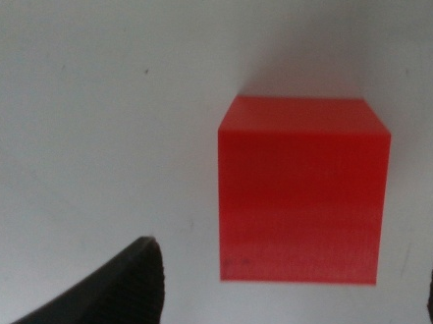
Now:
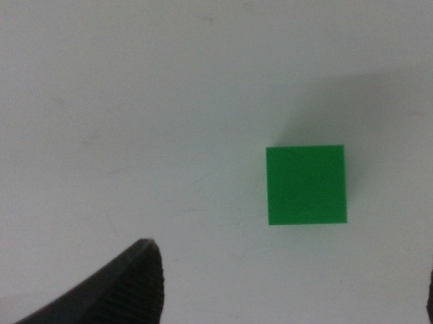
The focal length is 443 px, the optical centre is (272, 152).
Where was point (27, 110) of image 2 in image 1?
out of view
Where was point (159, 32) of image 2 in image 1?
out of view
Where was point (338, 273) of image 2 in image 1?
out of view
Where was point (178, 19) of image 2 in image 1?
out of view
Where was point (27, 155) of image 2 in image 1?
out of view
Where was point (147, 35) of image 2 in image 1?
out of view
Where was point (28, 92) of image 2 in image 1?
out of view
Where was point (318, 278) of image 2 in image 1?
out of view
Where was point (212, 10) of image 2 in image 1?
out of view
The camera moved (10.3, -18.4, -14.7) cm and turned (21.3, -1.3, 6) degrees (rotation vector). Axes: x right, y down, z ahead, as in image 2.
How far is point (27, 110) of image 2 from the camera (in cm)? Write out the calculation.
In image 1: out of view, so can't triangulate
Depth ≈ 33.6 cm
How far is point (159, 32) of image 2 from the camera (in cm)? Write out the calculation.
In image 1: out of view, so can't triangulate
Depth ≈ 33.5 cm
